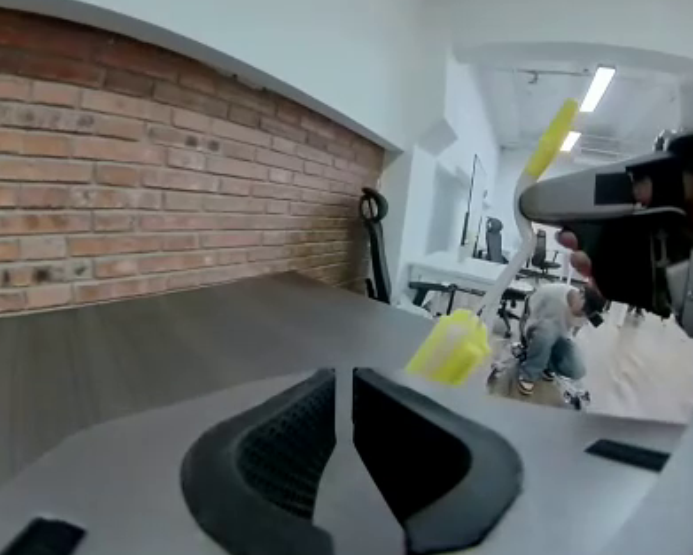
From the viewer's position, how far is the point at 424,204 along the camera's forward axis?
5.588ft

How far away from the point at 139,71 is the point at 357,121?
0.809m

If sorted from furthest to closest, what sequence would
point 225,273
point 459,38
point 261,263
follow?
point 459,38, point 261,263, point 225,273

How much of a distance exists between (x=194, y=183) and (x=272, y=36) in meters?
0.494

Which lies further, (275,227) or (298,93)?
(275,227)

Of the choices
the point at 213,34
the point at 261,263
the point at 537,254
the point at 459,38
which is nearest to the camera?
the point at 213,34

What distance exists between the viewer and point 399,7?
3.244 feet

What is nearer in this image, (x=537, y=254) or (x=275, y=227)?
(x=275, y=227)

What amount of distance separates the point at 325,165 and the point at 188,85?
65.6 centimetres

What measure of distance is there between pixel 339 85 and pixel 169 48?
60.9 cm

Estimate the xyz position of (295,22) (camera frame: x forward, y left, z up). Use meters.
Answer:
(0.600, 0.160, 0.788)

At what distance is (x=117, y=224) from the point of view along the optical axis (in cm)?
54.1

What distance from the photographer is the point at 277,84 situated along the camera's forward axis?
68.1 centimetres

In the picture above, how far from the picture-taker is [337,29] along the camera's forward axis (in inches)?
29.18

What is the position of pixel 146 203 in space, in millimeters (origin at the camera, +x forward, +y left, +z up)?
(586, 529, 182)

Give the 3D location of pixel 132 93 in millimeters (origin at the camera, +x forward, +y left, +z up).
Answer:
(453, 536, 438)

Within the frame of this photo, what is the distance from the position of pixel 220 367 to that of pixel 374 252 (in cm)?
78.1

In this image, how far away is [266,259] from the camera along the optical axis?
991mm

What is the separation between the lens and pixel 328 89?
81.5cm

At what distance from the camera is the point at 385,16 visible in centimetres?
92.3

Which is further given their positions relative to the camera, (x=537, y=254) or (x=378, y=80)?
(x=537, y=254)

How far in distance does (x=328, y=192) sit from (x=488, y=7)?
1.505 metres

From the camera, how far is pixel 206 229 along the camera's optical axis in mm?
756
